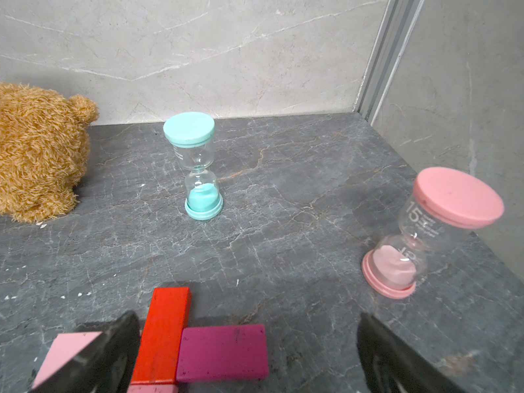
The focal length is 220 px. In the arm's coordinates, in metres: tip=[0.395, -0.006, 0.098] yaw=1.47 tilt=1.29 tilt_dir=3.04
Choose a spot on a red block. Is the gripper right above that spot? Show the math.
Red block: at (164, 333)
Spot straight below the gripper: (251, 367)
Offset right in the picture ≈ -0.062 m
Offset up in the picture ≈ 0.018 m
Picture right, in the arm's axes = (cos(yaw), sin(yaw)) = (cos(1.47), sin(1.47)) = (0.101, 0.995)
Picture up, in the arm's axes = (-sin(yaw), cos(yaw)) = (-0.995, 0.101)
Move = offset right × picture right + offset up × picture up = -0.062 × (0.101, 0.995) + 0.018 × (-0.995, 0.101) = (-0.024, -0.060) m
New position = tip + move = (0.395, -0.006) + (-0.024, -0.060) = (0.371, -0.066) m
Distance to move = √((-0.024)² + (-0.060)²) = 0.065 m
Lined up (within 0.02 m)? 0.065 ≥ 0.02, so no
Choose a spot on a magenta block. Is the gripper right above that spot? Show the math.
Magenta block: at (222, 352)
Spot straight below the gripper: (251, 367)
Offset right in the picture ≈ -0.020 m
Offset up in the picture ≈ 0.008 m
Picture right, in the arm's axes = (cos(yaw), sin(yaw)) = (cos(1.47), sin(1.47)) = (0.101, 0.995)
Picture up, in the arm's axes = (-sin(yaw), cos(yaw)) = (-0.995, 0.101)
Move = offset right × picture right + offset up × picture up = -0.020 × (0.101, 0.995) + 0.008 × (-0.995, 0.101) = (-0.010, -0.019) m
New position = tip + move = (0.395, -0.006) + (-0.010, -0.019) = (0.385, -0.025) m
Distance to move = √((-0.010)² + (-0.019)²) = 0.021 m
Lined up (within 0.02 m)? 0.021 ≥ 0.02, so no
